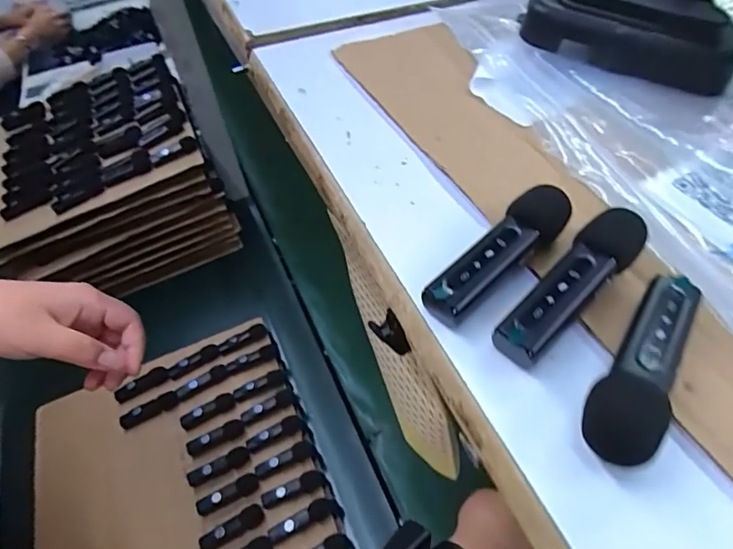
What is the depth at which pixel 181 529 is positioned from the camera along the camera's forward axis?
0.54 metres

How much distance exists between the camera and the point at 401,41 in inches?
11.63

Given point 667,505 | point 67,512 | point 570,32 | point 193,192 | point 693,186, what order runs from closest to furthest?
point 667,505
point 693,186
point 570,32
point 67,512
point 193,192

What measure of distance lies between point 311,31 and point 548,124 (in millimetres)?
169

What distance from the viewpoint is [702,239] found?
173 millimetres

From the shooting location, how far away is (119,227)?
2.377ft

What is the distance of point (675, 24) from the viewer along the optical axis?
22.8cm

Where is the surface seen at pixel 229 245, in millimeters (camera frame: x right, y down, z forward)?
(-220, -47, 826)

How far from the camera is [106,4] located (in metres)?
1.49

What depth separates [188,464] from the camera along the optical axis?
58.3 centimetres

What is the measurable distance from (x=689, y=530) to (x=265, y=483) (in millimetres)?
506

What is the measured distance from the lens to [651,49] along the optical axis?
23.2cm

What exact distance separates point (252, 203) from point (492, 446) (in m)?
0.82

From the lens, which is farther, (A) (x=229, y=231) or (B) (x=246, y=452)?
(A) (x=229, y=231)

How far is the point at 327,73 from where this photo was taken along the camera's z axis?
11.10 inches

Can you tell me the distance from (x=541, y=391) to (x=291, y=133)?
0.18 metres

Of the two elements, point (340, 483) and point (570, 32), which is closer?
point (570, 32)

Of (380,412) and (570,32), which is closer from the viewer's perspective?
(570,32)

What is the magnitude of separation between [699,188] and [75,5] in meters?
1.78

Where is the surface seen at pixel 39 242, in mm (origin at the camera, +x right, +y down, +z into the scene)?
(-422, -41, 680)

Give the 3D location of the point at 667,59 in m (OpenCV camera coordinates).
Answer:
(0.146, -0.104, 0.232)

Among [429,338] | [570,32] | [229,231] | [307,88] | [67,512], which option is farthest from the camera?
[229,231]

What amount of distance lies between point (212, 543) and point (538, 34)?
0.55 meters
